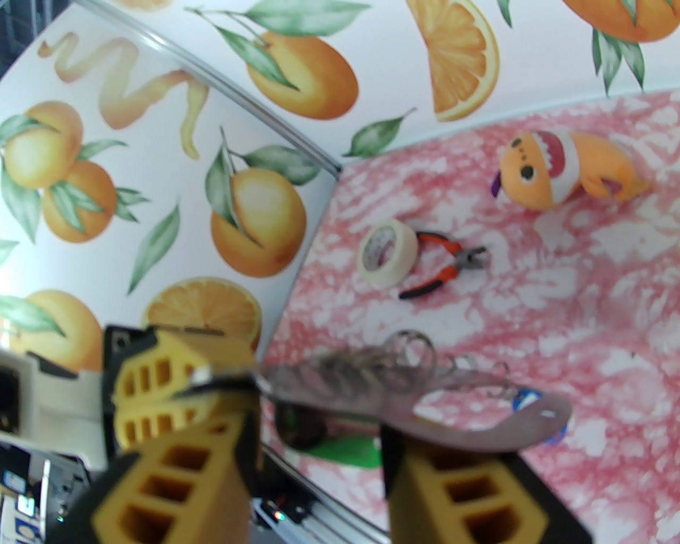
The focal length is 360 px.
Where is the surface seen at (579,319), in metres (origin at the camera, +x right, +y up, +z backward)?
(0.302, -0.072, -0.318)

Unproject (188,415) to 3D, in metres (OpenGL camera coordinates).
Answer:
(-0.037, -0.045, -0.089)

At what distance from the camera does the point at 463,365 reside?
1.375 ft

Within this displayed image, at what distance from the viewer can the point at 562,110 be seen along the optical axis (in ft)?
1.478

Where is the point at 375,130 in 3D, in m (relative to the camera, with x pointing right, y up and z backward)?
(0.134, 0.299, -0.799)

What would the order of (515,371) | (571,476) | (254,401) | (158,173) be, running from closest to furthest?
(254,401)
(571,476)
(515,371)
(158,173)

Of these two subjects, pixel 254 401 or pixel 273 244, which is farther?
pixel 273 244

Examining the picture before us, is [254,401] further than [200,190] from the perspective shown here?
No

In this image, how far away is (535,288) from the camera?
0.386m

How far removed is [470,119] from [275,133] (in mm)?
514

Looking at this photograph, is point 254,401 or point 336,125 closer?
point 254,401

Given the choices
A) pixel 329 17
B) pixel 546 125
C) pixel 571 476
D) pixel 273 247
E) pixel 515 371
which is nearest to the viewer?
pixel 571 476

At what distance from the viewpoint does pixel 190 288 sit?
0.782 m

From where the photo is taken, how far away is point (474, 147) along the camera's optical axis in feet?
1.932

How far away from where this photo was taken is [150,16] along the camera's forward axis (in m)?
0.627

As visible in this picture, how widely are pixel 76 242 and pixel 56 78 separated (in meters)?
0.410

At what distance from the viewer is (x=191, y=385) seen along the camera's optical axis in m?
0.091

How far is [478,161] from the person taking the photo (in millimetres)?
566

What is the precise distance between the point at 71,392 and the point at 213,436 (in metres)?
0.112

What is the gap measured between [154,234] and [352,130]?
0.528m

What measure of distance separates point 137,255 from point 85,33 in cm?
60.8

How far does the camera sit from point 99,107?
641mm

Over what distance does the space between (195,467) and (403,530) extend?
0.050 meters
